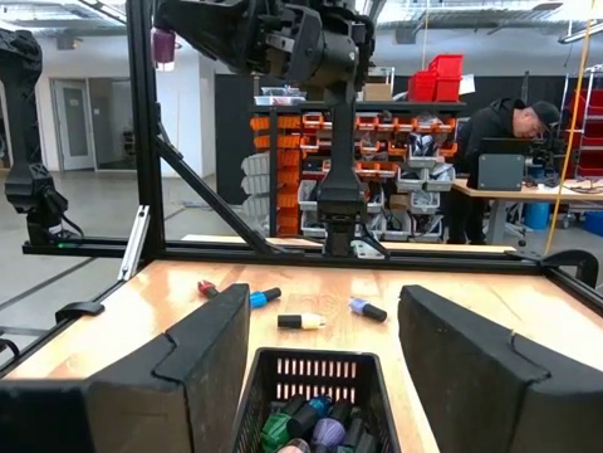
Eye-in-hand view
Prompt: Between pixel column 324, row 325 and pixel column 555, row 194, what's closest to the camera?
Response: pixel column 324, row 325

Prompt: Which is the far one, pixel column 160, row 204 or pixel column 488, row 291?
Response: pixel column 160, row 204

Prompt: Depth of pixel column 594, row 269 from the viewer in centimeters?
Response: 75.8 cm

